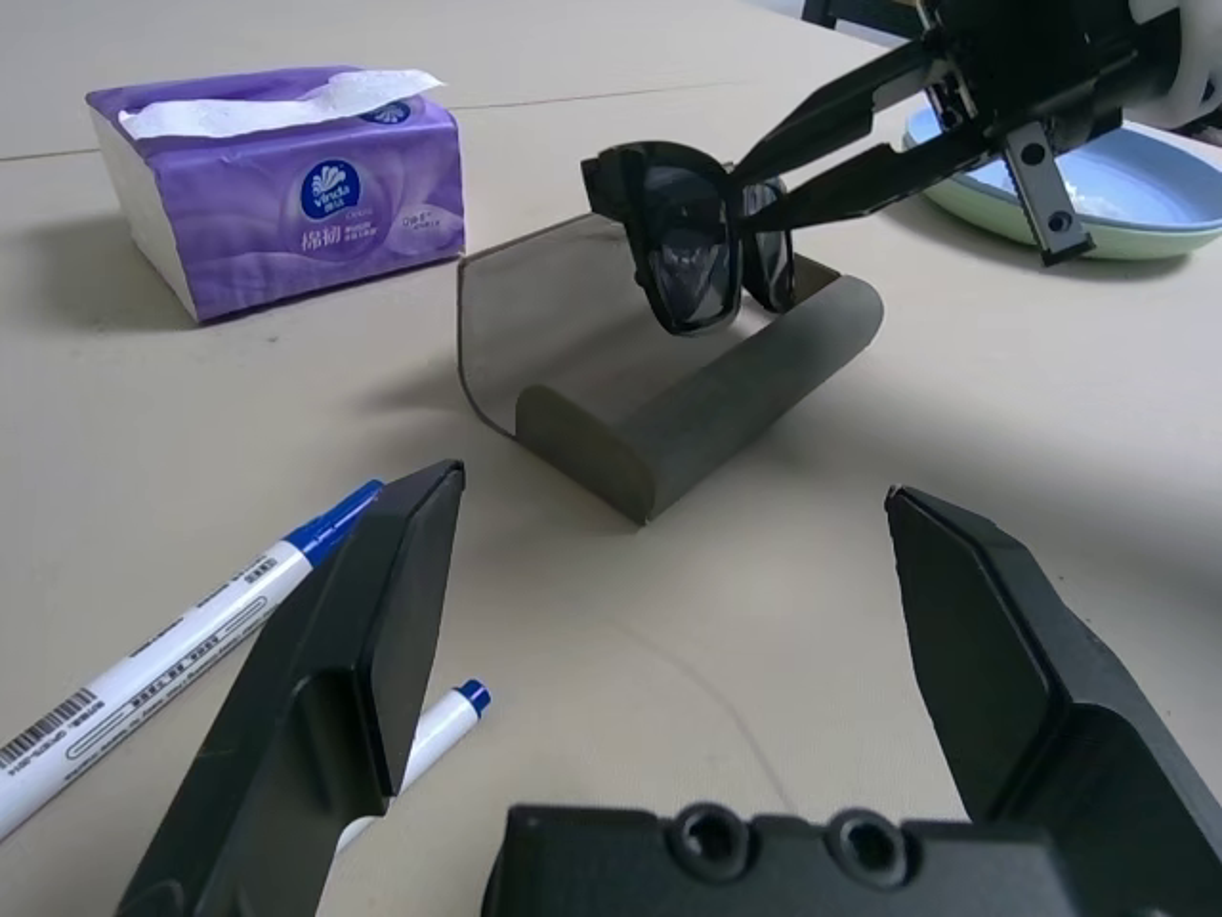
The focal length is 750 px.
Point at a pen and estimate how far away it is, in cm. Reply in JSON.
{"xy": [65, 744], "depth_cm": 14.6}
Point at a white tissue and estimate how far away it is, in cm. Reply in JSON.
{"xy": [363, 90], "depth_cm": 29.8}
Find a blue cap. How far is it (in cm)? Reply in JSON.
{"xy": [308, 543], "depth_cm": 19.6}
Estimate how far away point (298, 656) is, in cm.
7.7
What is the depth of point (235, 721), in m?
0.070
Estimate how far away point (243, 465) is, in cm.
23.3
